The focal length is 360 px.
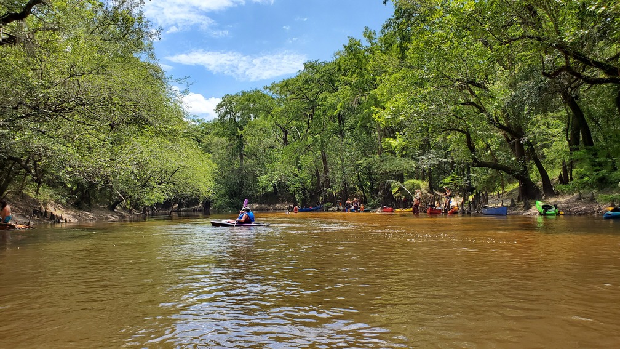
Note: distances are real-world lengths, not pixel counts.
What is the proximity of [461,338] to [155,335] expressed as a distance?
9.16 ft

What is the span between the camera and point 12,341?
129 inches

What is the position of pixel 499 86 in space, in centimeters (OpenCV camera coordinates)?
(1127, -524, 2144)

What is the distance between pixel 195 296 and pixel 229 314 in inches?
39.8

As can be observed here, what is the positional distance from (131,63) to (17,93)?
16.0 meters

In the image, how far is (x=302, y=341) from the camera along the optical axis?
3.18 meters

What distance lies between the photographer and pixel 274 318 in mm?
3844

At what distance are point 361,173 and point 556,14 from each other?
27.8 metres

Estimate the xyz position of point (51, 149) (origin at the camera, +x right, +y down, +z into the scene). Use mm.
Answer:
(-8037, -766, 11203)

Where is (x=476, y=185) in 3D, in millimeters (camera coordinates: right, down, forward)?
(13602, 902, 29297)

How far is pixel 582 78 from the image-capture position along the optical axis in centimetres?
1451

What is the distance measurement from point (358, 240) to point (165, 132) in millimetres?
11704

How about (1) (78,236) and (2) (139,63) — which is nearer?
(1) (78,236)

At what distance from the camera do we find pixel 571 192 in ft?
71.2

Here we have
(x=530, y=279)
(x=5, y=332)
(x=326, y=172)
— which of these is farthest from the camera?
(x=326, y=172)

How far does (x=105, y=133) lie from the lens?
15008mm

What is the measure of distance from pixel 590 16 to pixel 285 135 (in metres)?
40.8

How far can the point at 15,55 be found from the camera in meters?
12.8

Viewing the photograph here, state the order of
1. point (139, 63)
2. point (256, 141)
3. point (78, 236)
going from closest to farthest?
point (78, 236), point (139, 63), point (256, 141)

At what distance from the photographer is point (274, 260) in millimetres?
7684

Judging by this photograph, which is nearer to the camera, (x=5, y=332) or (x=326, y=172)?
(x=5, y=332)

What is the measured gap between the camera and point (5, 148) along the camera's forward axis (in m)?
10.3

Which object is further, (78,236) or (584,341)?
(78,236)
